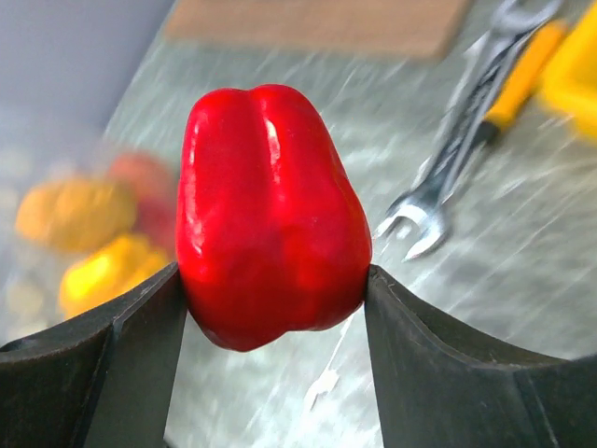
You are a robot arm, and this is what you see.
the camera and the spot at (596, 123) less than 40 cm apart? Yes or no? Yes.
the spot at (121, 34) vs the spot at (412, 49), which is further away the spot at (121, 34)
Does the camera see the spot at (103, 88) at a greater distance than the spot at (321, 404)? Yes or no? Yes.
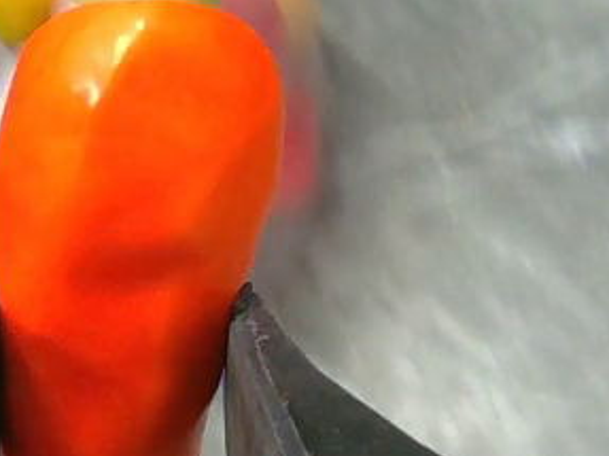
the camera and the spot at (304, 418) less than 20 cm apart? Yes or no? Yes.
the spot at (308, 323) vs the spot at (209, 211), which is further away the spot at (308, 323)
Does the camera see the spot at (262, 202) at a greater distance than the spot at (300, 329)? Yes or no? No.
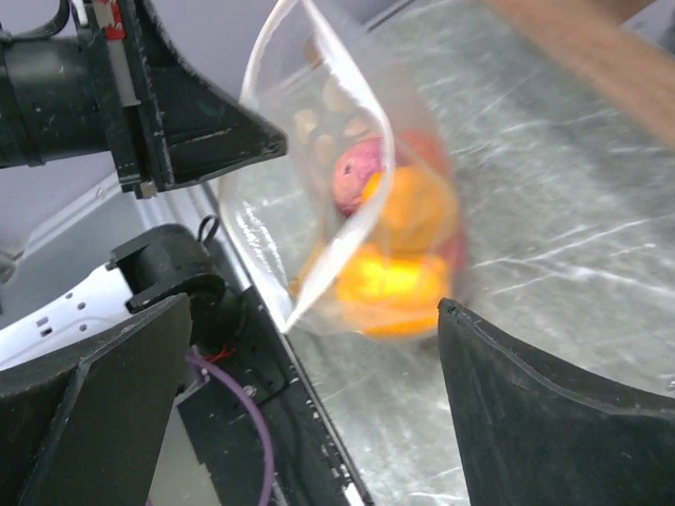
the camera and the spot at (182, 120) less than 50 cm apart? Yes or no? Yes.
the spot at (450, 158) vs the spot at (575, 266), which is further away the spot at (450, 158)
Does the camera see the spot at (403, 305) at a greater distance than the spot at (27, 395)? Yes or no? Yes.
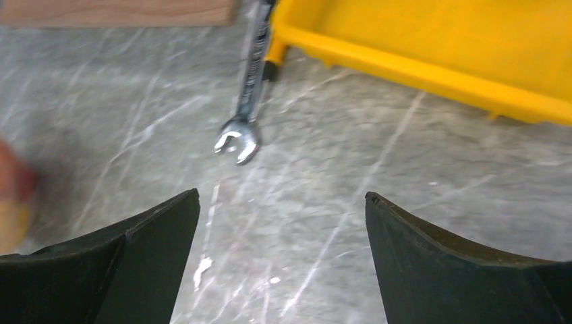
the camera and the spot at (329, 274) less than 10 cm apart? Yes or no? No.
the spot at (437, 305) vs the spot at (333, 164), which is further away the spot at (333, 164)
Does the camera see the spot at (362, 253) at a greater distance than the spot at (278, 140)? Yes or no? No.
